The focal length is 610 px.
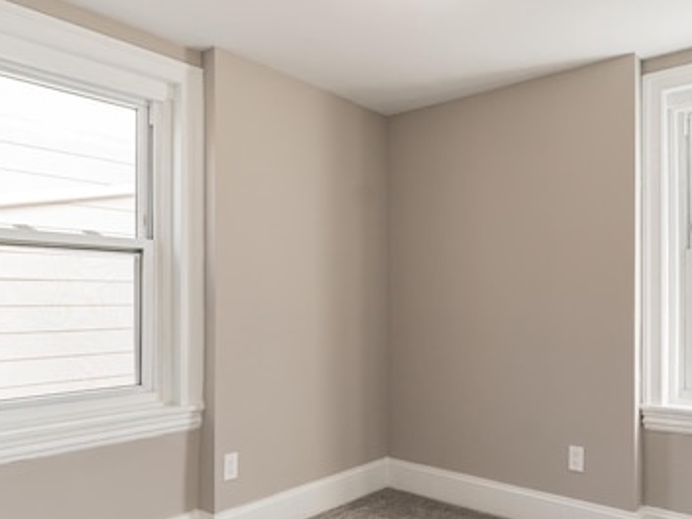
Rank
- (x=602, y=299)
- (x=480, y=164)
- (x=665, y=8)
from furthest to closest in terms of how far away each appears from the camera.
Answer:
(x=480, y=164) > (x=602, y=299) > (x=665, y=8)

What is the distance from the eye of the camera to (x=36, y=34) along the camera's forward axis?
2.50 m

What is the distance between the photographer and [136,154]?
2.90m

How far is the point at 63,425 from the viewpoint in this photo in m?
2.46

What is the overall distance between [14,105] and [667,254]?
290cm

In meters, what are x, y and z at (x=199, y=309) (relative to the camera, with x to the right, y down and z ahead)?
(-0.68, 0.24, 2.93)

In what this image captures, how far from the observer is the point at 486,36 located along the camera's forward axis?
2.73 metres

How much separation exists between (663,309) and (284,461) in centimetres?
205

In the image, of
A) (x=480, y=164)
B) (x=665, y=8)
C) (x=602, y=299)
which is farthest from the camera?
(x=480, y=164)

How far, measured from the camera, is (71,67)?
2618mm

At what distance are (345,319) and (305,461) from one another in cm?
83

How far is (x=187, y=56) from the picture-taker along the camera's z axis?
2983 millimetres

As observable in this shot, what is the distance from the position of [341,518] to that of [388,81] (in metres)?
2.36

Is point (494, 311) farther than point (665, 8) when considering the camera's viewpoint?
Yes

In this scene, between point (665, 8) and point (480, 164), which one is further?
point (480, 164)

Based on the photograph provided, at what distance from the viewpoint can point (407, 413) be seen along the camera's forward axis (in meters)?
3.69

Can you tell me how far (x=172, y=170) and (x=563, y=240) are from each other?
1.94m

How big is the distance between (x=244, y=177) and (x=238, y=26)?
69cm

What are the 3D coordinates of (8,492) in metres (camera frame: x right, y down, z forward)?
(-1.24, 0.87, 2.32)

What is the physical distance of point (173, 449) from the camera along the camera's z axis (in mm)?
2816

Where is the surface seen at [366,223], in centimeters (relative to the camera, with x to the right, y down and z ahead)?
(14, -21, 374)

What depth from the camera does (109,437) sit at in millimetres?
2595

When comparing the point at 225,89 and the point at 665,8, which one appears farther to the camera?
the point at 225,89
